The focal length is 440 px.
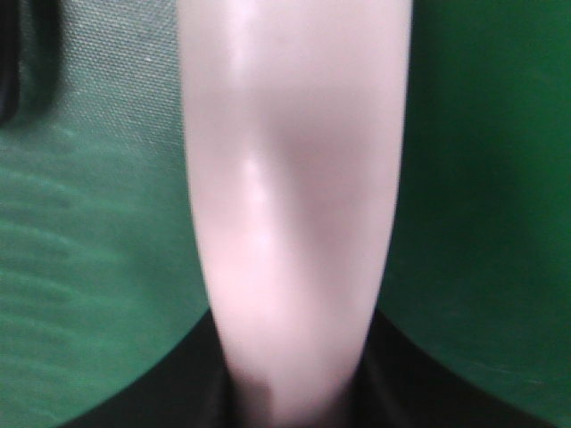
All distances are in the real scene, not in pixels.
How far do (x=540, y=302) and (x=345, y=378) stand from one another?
0.136 meters

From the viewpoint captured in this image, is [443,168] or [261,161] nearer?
[261,161]

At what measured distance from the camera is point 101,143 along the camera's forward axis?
0.150m

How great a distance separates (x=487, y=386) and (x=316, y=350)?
6.14 inches

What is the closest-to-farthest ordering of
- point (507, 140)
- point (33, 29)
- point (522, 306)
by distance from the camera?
point (33, 29) → point (507, 140) → point (522, 306)

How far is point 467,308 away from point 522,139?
0.234 ft

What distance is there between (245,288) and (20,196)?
11.7 centimetres

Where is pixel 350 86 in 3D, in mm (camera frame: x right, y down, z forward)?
(10, -18, 70)

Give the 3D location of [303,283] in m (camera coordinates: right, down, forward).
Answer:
(0.003, 0.014, 0.076)

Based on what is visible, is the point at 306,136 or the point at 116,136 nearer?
the point at 306,136

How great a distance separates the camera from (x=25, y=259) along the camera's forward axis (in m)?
0.164

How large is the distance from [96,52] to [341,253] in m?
0.109

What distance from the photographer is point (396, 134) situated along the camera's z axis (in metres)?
0.080

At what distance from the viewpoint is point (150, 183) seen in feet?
0.510

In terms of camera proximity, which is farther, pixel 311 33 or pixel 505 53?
pixel 505 53

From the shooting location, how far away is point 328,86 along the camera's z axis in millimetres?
69

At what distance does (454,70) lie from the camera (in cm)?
14.7

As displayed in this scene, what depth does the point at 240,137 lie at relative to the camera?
7.2cm

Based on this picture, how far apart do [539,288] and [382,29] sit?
153 mm

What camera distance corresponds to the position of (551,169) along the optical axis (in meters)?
0.160

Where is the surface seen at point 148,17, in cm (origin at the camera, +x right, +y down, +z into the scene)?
(-4.3, -5.6, 13.7)

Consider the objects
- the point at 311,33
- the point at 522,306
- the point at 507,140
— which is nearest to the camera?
the point at 311,33

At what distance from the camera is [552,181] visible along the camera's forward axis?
0.162 meters
